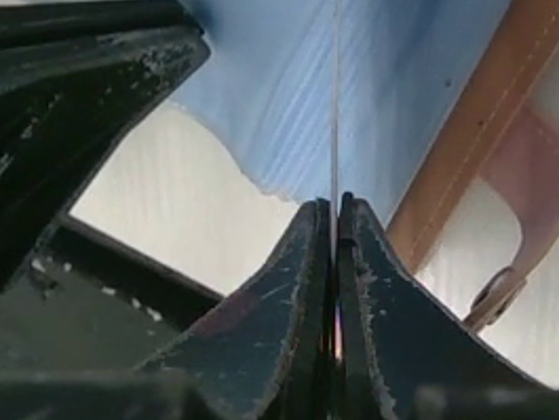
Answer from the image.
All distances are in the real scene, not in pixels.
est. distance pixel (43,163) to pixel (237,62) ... 48 mm
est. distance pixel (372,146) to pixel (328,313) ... 84 mm
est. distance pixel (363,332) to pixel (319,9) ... 92 mm
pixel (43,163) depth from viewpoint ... 188 mm
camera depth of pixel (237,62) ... 187 mm
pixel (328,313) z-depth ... 96 mm
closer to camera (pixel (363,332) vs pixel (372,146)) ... Pixel (363,332)
